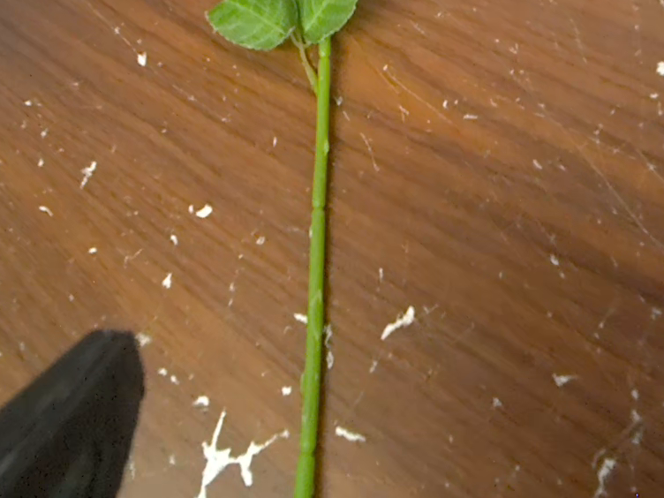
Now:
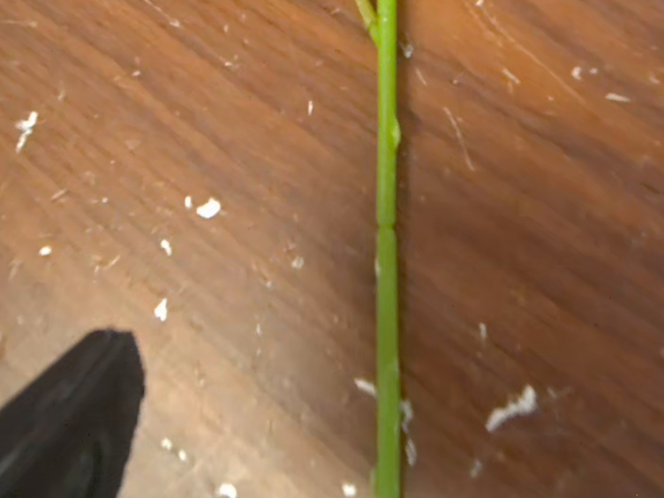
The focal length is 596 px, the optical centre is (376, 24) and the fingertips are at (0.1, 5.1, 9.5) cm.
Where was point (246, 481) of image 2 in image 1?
[216, 392]
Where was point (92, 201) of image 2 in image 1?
[127, 214]
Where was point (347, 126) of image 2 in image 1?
[298, 151]
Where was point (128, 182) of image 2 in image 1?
[152, 200]
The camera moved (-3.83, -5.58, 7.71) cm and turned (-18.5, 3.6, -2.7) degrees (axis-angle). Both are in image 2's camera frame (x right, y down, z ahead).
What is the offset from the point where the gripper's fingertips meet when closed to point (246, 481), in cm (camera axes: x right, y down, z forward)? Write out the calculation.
Match in image 1: (216, 392)
Lens distortion: small
Corrected for the turn = (216, 392) rotated by (18.5, -3.6, 2.7) degrees = (187, 160)
Shift in y = 160 - 481 = -321 px
Pixels from centre = 160 - 24 = 136 px
Depth = (focal length * move down - pixels from centre * move ahead) / shift = (596 * (-5.58) - 136 * 7.71) / (-321) = (-3325.68 - 1048.56) / (-321) = -4374.24 / (-321) = 13.6 cm
Right of the camera ≈ -3.0 cm
Down from the camera ≈ 9.8 cm
Offset = (right, down, depth) - fingertips = (-3.0, 9.8, 13.6) - (0.1, 5.1, 9.5) = (-3.1, 4.7, 4.1) cm
Would the fingertips close on that exact spot? no
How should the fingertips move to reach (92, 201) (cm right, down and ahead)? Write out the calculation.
Match in image 1: (127, 214)
Lens distortion: small
Corrected for the turn = (127, 214) rotated by (18.5, -3.6, 2.7) degrees = (90, 6)
Shift in y = 6 - 201 = -195 px
Pixels from centre = 6 - 24 = -18 px
Depth = (focal length * move down - pixels from centre * move ahead) / shift = (596 * (-5.58) - (-18) * 7.71) / (-195) = (-3325.68 - (-138.78)) / (-195) = -3186.9 / (-195) = 16.3 cm
Right of the camera ≈ -7.9 cm
Down from the camera ≈ 4.6 cm
Offset = (right, down, depth) - fingertips = (-7.9, 4.6, 16.3) - (0.1, 5.1, 9.5) = (-8.0, -0.5, 6.8) cm
Would the fingertips close on that exact spot? no
